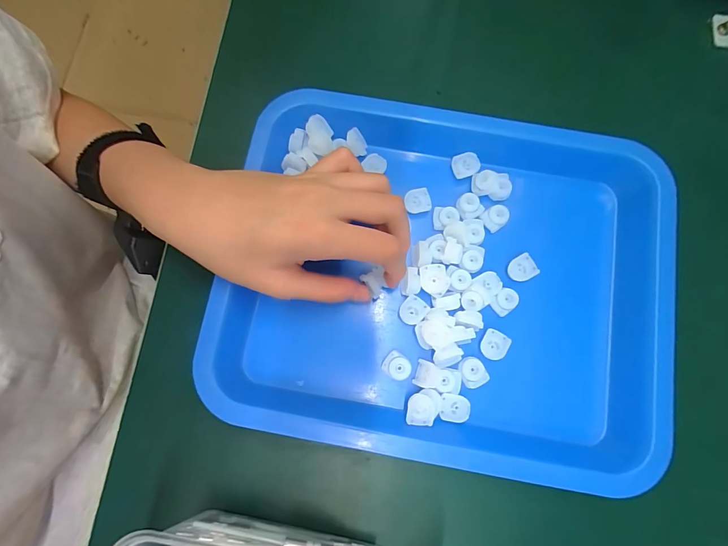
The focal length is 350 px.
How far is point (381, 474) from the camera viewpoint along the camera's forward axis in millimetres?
226

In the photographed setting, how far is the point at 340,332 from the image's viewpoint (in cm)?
24.0

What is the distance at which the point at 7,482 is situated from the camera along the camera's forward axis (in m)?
0.225

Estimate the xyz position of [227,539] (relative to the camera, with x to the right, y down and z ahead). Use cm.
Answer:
(-7.7, 15.0, 19.8)

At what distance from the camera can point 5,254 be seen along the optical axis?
209 mm

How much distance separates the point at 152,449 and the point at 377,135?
259mm

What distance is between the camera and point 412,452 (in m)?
0.201

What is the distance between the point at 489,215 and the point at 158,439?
0.875 feet

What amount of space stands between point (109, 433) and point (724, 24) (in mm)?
650

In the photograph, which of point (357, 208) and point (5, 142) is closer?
point (357, 208)

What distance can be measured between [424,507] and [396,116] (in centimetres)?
25.9

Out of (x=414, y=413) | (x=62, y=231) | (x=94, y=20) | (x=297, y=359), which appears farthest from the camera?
(x=94, y=20)

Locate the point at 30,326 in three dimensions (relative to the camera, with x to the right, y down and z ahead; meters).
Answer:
(-0.213, 0.034, 0.225)

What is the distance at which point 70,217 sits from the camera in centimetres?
28.7

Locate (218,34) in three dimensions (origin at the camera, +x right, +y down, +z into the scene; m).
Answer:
(-0.458, -0.750, 1.107)

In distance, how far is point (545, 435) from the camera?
0.743 feet

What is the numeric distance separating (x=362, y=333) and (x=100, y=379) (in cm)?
24.3

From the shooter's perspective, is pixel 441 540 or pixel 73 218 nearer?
pixel 441 540

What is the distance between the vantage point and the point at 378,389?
232 millimetres

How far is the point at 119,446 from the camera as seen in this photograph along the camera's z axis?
0.726ft

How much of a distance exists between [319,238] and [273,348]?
9.4 centimetres

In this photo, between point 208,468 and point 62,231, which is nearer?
point 208,468

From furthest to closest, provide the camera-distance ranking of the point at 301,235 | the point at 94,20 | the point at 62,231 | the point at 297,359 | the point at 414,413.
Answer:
the point at 94,20 → the point at 62,231 → the point at 297,359 → the point at 414,413 → the point at 301,235
